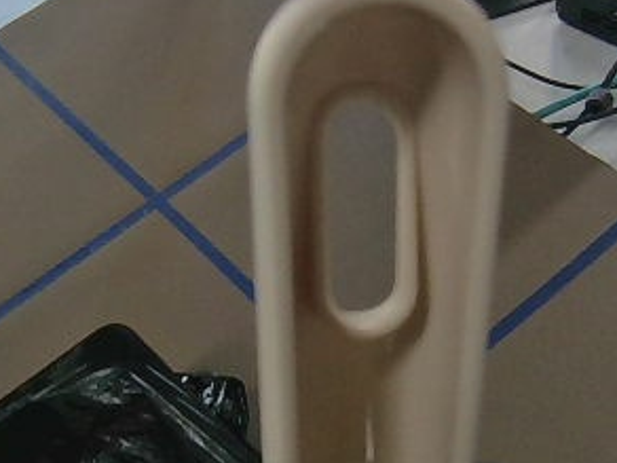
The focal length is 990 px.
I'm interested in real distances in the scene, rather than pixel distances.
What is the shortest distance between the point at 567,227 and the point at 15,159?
0.391 metres

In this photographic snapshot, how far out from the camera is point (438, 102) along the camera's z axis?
0.126 m

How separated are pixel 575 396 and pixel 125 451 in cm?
25.6

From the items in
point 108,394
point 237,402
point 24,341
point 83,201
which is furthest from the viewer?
point 83,201

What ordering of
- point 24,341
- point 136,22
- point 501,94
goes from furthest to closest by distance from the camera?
point 136,22
point 24,341
point 501,94

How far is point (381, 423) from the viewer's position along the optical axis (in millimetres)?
151

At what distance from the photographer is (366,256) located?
2.028 ft

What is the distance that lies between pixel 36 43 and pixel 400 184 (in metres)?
0.702

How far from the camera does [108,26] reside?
0.788m

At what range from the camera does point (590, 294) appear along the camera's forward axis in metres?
0.603

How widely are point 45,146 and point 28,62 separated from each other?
3.62 inches

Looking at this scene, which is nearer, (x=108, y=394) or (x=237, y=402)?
(x=108, y=394)

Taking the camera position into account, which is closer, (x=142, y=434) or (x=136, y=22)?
(x=142, y=434)

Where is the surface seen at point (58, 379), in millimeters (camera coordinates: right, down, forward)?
(-125, 74, 490)

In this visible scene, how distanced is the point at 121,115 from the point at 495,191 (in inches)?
25.06

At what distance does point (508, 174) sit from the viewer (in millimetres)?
660

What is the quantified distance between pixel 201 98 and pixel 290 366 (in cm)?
61.7

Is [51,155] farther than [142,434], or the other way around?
[51,155]

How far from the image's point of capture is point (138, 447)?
498 mm

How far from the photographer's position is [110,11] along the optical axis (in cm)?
79.7

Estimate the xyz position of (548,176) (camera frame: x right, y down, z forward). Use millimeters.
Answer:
(158, -36, 657)

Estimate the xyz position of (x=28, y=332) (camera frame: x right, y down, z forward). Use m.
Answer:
(-0.181, 0.066, 0.635)

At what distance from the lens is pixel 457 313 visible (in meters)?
0.130
